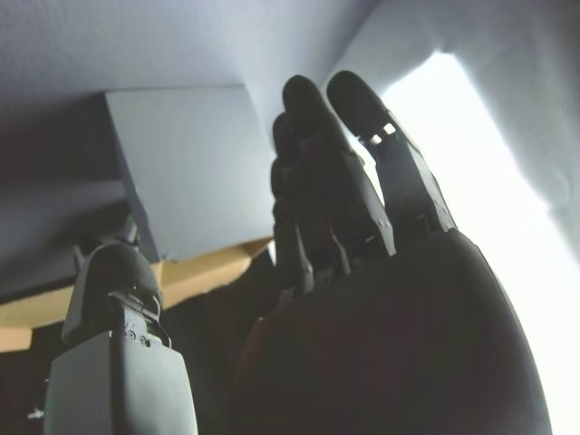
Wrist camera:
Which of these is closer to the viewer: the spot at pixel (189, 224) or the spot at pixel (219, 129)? The spot at pixel (189, 224).
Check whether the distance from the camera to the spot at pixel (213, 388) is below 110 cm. Yep.
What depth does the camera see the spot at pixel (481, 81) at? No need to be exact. Approx. 23 cm.
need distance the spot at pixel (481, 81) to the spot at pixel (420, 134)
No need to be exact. Approx. 7 cm.
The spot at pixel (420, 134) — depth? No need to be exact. Approx. 29 cm.
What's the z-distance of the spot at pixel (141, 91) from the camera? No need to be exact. Approx. 28 cm.
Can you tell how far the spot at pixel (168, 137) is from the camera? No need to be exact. Approx. 28 cm.
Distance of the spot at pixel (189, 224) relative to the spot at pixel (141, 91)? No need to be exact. Approx. 14 cm.
